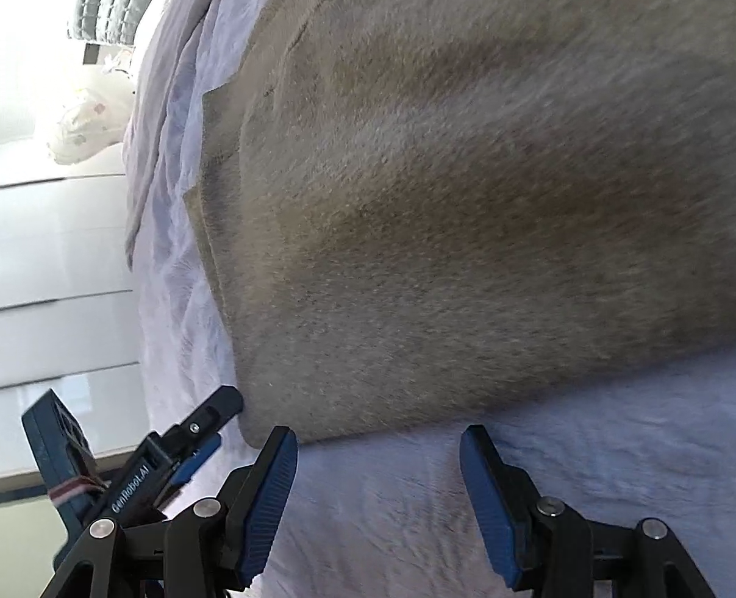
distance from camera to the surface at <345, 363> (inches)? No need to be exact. 6 inches
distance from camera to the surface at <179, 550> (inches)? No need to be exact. 2 inches
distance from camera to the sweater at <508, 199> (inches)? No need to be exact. 4 inches
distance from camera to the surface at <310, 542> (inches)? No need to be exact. 7 inches
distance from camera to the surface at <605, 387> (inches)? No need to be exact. 3 inches
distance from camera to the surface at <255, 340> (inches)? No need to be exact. 8 inches
